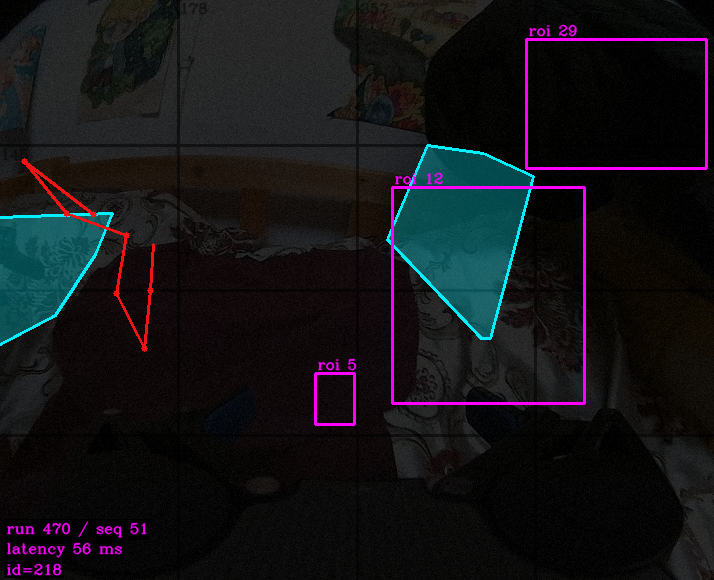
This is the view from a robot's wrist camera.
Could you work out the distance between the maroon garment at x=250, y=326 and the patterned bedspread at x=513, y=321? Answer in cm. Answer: Straight line: 28.4 cm.
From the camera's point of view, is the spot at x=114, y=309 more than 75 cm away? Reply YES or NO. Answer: NO
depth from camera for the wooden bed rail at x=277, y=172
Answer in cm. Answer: It's about 51.3 cm away.
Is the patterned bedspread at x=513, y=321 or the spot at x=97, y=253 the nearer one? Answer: The patterned bedspread at x=513, y=321 is closer to the camera.
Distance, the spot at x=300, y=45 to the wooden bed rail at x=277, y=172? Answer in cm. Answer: About 26.6 cm, straight-line.
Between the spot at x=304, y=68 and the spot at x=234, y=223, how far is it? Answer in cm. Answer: I'd say 32.2 cm.
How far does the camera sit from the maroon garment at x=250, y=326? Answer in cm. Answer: That's 34.5 cm.
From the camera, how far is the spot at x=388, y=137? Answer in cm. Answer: The spot at x=388, y=137 sits about 54.4 cm away.
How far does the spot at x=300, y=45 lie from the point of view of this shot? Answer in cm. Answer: The spot at x=300, y=45 sits about 46.4 cm away.
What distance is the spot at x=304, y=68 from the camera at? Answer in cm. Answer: 48.6 cm, roughly.
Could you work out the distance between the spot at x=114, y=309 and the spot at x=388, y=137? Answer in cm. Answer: 52.2 cm
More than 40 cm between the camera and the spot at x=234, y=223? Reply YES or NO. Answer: YES
